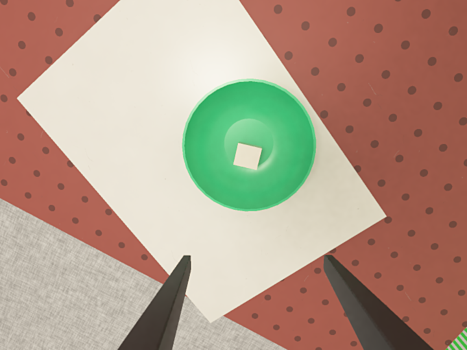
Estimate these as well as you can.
Does the hand have to go higher or lower in its camera image to point at pixel (170, 46)?
Up.

How far are the gripper fingertips from the bowl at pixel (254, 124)?
28.8 centimetres.

What's the remaining forward stroke to the block?
26.7 centimetres.

my fingertips and pixel (179, 226), less than 21 centimetres apart? Write 1 for yes and 0 for no.
0

Alignment to pixel (320, 26), two components please: lateral and vertical.
9.7 centimetres to the right; 16.4 centimetres up.

Depth reading at pixel (320, 26)?
37.0 centimetres.

